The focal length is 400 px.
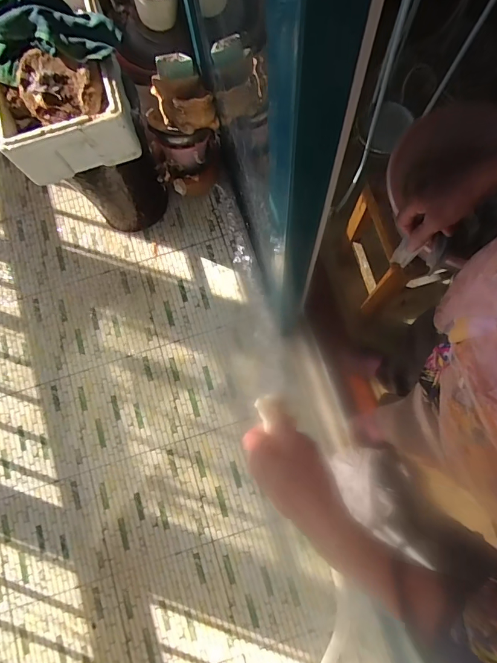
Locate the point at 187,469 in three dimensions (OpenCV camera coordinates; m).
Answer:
(-0.184, 0.418, 1.208)

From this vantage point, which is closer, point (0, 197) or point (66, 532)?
point (66, 532)

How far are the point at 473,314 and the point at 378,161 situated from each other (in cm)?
100.1

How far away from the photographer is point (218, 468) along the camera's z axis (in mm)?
1202

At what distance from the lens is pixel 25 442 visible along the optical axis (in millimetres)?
1251

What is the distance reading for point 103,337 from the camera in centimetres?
128.9

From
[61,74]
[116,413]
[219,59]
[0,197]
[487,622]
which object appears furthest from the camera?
[0,197]

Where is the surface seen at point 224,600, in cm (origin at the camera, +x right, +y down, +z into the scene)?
(-6.6, 76.0, 112.1)

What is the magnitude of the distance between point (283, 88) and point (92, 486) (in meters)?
1.278

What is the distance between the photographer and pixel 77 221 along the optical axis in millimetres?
1393

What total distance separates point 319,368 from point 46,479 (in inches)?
35.14

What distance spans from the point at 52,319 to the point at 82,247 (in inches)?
10.53

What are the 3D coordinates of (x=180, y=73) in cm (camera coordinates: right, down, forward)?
(-18.3, -69.5, 108.1)

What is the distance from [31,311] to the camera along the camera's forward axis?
134.2 centimetres

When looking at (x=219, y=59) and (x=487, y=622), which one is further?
(x=219, y=59)

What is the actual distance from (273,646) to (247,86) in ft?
5.031

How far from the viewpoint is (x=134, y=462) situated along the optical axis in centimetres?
121.7

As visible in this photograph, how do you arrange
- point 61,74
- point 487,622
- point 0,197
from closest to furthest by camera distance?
point 487,622
point 61,74
point 0,197

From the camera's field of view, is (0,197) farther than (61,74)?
Yes

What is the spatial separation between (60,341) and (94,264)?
28.3 cm

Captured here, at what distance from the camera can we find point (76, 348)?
4.255 feet

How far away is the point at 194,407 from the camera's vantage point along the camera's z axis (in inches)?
48.77

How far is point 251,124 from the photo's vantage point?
1149mm
